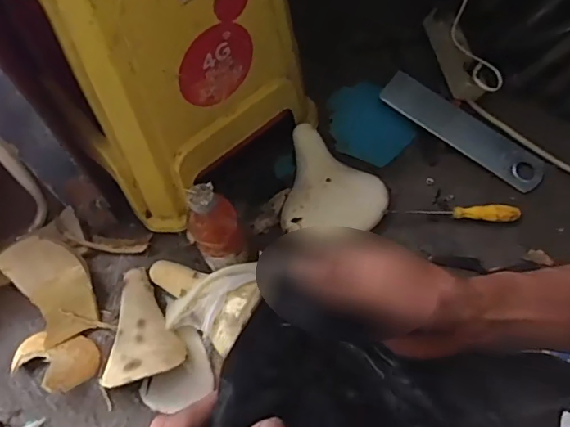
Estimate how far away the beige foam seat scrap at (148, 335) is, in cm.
75.1
